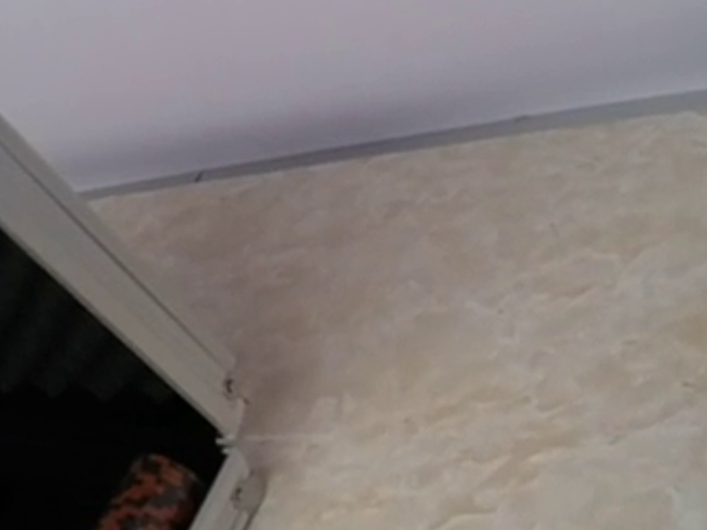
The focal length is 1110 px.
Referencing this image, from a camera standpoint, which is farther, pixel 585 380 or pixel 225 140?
pixel 225 140

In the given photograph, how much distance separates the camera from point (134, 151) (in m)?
0.766

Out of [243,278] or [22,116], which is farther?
[22,116]

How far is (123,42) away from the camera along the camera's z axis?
2.295 feet

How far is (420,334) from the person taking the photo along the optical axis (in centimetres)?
53.7

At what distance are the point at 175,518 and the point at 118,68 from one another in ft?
1.173

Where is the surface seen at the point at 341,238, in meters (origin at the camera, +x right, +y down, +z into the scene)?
(-0.007, -0.015, 0.621)

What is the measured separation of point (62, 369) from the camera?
1.538ft

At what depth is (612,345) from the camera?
487 mm

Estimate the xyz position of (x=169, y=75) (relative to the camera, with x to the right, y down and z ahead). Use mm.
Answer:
(-119, -123, 710)

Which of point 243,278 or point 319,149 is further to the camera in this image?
point 319,149

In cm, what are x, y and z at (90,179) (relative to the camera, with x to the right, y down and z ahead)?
(-19.0, -6.2, 79.4)

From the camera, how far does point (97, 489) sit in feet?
1.674

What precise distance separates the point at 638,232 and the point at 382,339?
0.135 metres

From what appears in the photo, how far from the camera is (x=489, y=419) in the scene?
0.481m

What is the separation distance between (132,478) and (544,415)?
0.178 m

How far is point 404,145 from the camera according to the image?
0.692m

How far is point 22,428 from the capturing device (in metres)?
0.539

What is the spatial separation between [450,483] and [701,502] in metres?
0.106

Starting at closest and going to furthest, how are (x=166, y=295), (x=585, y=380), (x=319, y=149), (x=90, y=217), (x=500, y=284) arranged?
1. (x=90, y=217)
2. (x=166, y=295)
3. (x=585, y=380)
4. (x=500, y=284)
5. (x=319, y=149)

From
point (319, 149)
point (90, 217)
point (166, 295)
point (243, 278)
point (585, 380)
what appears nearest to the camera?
point (90, 217)

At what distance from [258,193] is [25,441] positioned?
0.227m

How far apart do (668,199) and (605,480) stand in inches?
6.83
